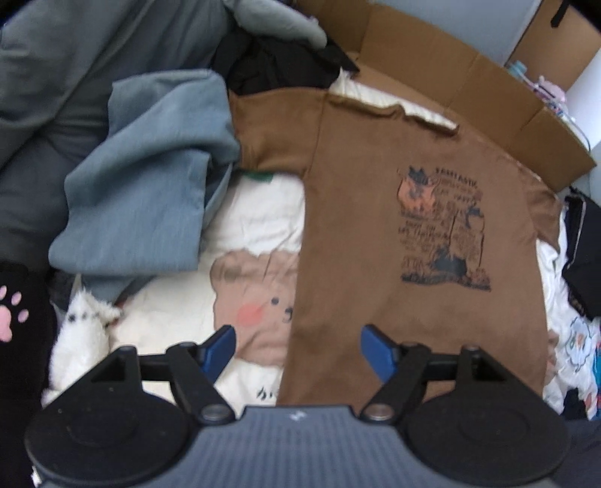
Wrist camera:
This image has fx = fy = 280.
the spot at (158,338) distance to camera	36.5 cm
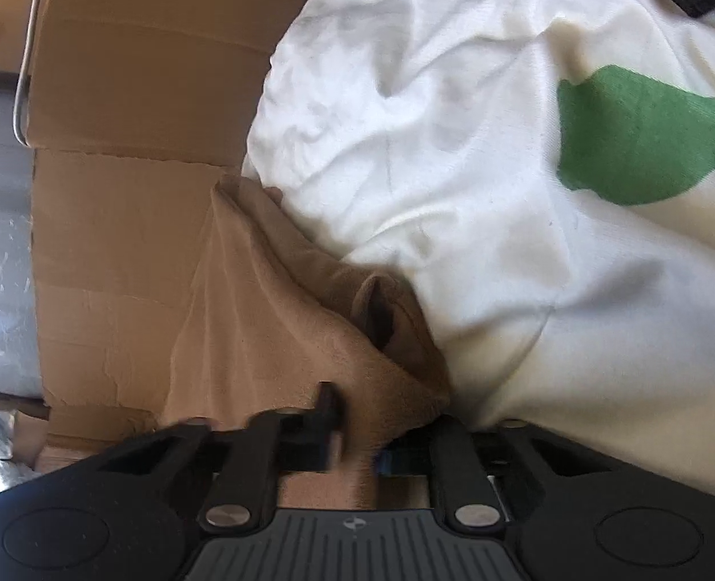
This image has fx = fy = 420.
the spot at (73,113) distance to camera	27.3 cm
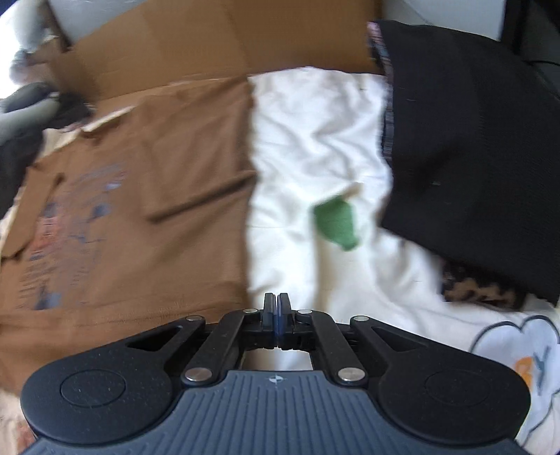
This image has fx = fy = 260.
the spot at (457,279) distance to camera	16.6 cm
